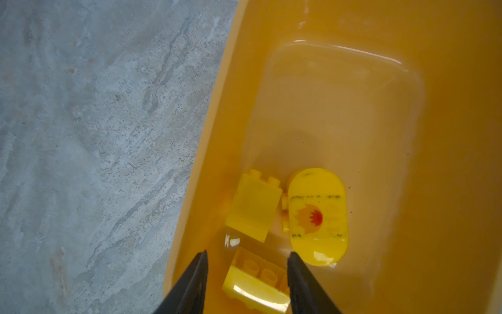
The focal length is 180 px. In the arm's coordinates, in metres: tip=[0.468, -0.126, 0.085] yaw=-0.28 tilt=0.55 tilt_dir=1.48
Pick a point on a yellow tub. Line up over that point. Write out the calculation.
Yellow tub: pixel (358, 88)
Spot straight below the gripper: (251, 239)
Offset right in the picture ≈ 0.091 m
Offset up in the picture ≈ 0.113 m
Picture right, in the arm's axes = (cos(yaw), sin(yaw)) = (cos(-0.28), sin(-0.28)) = (0.961, -0.276)
Picture up, in the arm's axes = (-sin(yaw), cos(yaw)) = (0.276, 0.961)
Move = offset right · picture right + offset up · picture up = 0.091 · (0.961, -0.276) + 0.113 · (0.276, 0.961) = (0.119, 0.083) m
New position = tip + move = (0.468, -0.126) + (0.119, 0.083) = (0.587, -0.043) m
Length of the move = √(0.119² + 0.083²) = 0.145 m
Lined up already (within 0.02 m)? 0.145 ≥ 0.02, so no
